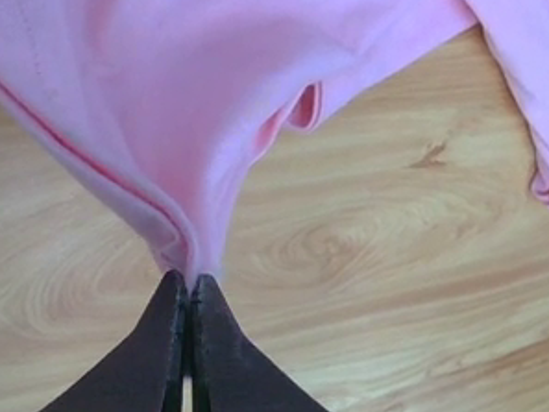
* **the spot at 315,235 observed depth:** 33.0 centimeters.
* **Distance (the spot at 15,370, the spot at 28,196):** 6.9 centimeters.
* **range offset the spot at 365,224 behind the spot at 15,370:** 8.4 centimeters.
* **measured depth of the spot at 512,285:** 43.4 centimeters.
